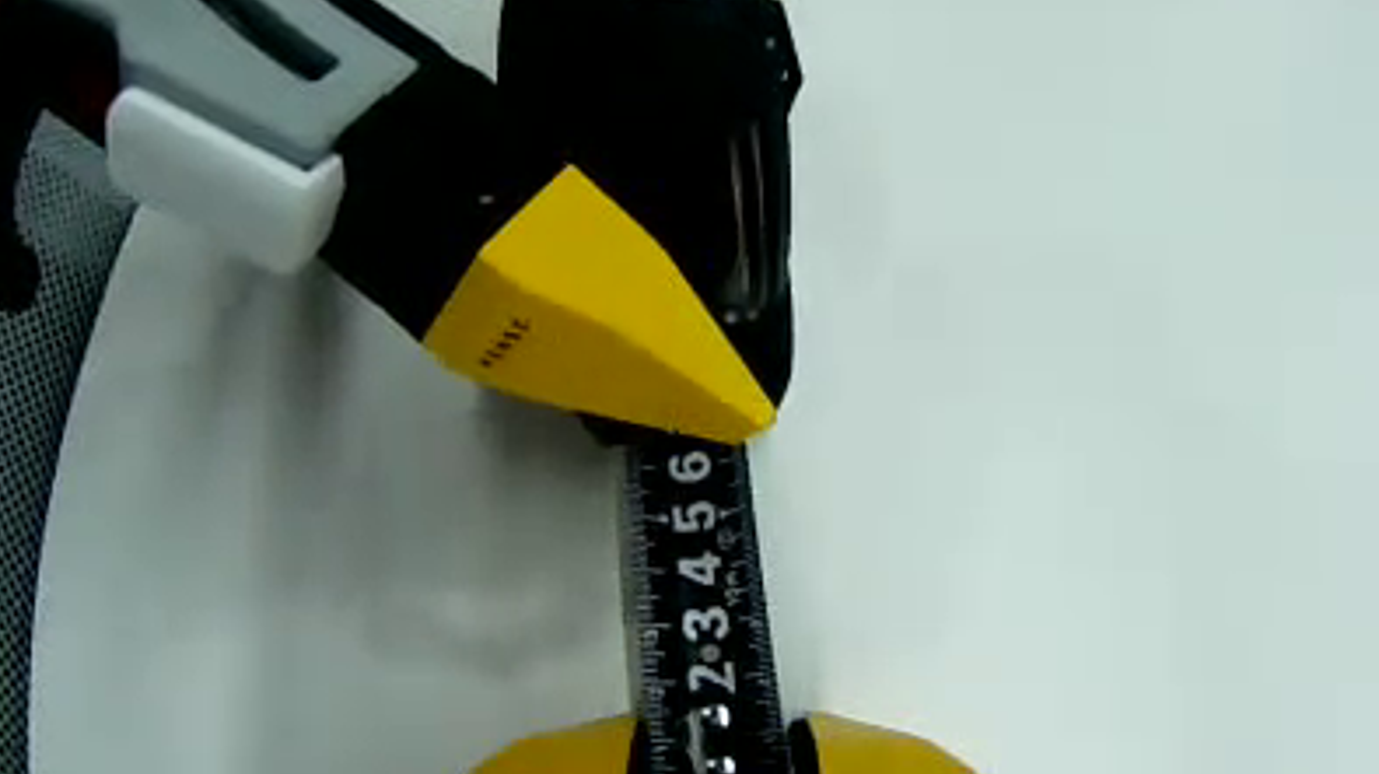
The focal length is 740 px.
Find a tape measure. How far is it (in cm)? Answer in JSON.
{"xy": [708, 698], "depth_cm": 11.3}
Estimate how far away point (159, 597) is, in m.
0.139
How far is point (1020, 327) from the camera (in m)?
0.164
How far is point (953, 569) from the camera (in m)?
0.139
